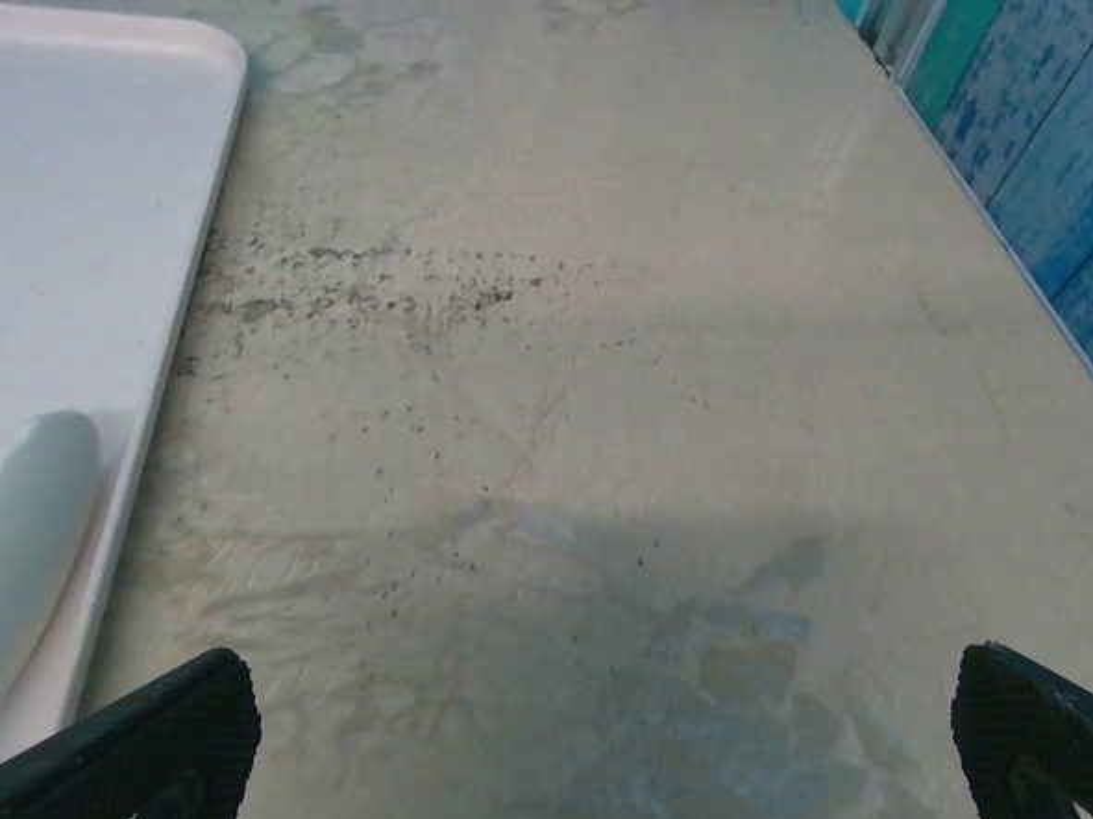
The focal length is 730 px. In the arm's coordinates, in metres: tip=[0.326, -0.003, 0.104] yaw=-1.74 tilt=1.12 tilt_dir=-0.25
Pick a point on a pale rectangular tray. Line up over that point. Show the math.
Pale rectangular tray: at (121, 106)
Going straight down, the gripper lands at: (539, 811)
Offset right in the picture ≈ -0.189 m
Offset up in the picture ≈ 0.257 m
Picture right, in the arm's axes = (cos(yaw), sin(yaw)) = (cos(-1.74), sin(-1.74)) = (-0.168, -0.986)
Picture up, in the arm's axes = (-sin(yaw), cos(yaw)) = (0.986, -0.168)
Move = offset right · picture right + offset up · picture up = -0.189 · (-0.168, -0.986) + 0.257 · (0.986, -0.168) = (0.285, 0.143) m
New position = tip + move = (0.326, -0.003) + (0.285, 0.143) = (0.611, 0.140) m
Distance to move = √(0.285² + 0.143²) = 0.319 m
Lined up already (within 0.02 m)? 0.319 ≥ 0.02, so no
